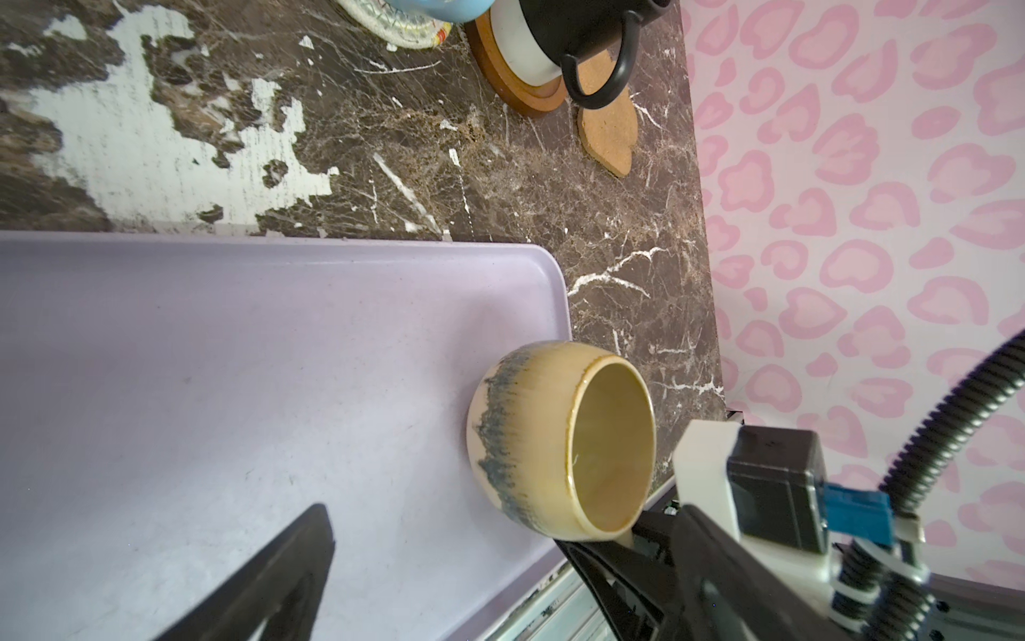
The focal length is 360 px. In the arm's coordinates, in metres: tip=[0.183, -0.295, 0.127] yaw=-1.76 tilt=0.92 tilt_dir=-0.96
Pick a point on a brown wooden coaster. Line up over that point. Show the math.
Brown wooden coaster: pixel (531, 101)
Spot straight below the gripper: (338, 457)
Error right in the picture ≈ 0.129 m
Error up in the picture ≈ 0.239 m
Picture right, in the arm's axes = (cos(yaw), sin(yaw)) = (cos(-1.76), sin(-1.76)) = (-0.188, -0.982)
Picture up, in the arm's axes = (-sin(yaw), cos(yaw)) = (0.982, -0.188)
Move = error right * picture right + error up * picture up = 0.129 * (-0.188, -0.982) + 0.239 * (0.982, -0.188) = (0.210, -0.172) m
Target = tip + move = (0.183, -0.295) + (0.210, -0.172) = (0.393, -0.467) m
Distance to move = sqrt(0.210^2 + (-0.172)^2) = 0.271 m
Already lined up (within 0.02 m)? 0.271 >= 0.02, so no
